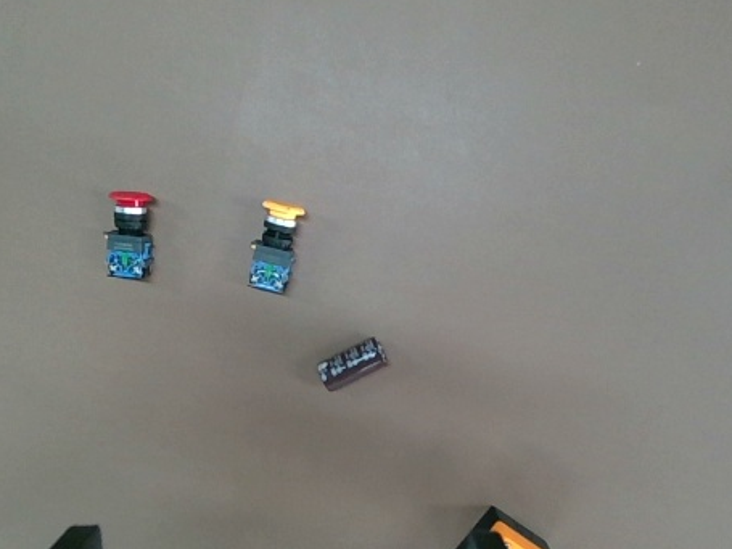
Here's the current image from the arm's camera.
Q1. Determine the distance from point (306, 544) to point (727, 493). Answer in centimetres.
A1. Around 41.8 centimetres.

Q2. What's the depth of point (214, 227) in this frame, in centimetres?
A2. Around 58.2 centimetres.

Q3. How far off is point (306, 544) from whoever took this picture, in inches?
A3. Around 24.3 inches.

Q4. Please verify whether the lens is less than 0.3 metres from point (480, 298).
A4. No.

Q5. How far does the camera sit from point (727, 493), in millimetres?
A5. Around 607 millimetres.

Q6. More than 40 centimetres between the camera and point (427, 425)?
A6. Yes.

